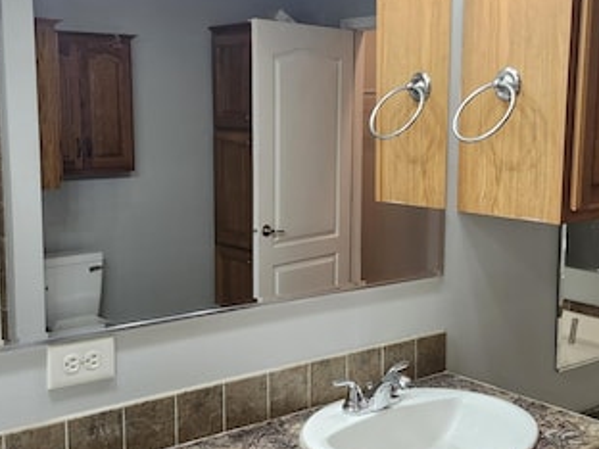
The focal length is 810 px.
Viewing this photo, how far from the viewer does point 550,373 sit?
2266 mm

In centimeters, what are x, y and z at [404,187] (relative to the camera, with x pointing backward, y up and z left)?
(-202, 9, -26)

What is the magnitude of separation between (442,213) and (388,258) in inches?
7.4

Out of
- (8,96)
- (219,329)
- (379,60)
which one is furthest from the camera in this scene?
(379,60)

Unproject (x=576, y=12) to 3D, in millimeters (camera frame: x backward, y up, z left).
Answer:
(-1681, 441, -578)

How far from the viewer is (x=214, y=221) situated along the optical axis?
1723 millimetres

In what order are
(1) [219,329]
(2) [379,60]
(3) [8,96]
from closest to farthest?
(3) [8,96], (1) [219,329], (2) [379,60]

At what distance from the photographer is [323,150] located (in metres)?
1.91

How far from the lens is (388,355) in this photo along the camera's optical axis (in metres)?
1.95

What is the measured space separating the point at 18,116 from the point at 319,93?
72 centimetres

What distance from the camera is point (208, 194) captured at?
1711 millimetres

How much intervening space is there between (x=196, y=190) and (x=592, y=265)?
127 cm

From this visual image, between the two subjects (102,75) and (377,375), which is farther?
(377,375)

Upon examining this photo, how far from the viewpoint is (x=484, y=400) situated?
1.82 m

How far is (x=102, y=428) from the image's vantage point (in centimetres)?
152

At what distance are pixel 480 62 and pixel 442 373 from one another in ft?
2.55

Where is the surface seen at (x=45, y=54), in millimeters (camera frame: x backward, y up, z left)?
(-1463, 301, 451)

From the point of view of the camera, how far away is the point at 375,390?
1804mm

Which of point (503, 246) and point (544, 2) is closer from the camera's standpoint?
point (544, 2)

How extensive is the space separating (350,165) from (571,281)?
79 cm

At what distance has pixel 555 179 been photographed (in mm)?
1734

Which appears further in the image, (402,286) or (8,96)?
(402,286)

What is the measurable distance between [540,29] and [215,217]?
0.80 m
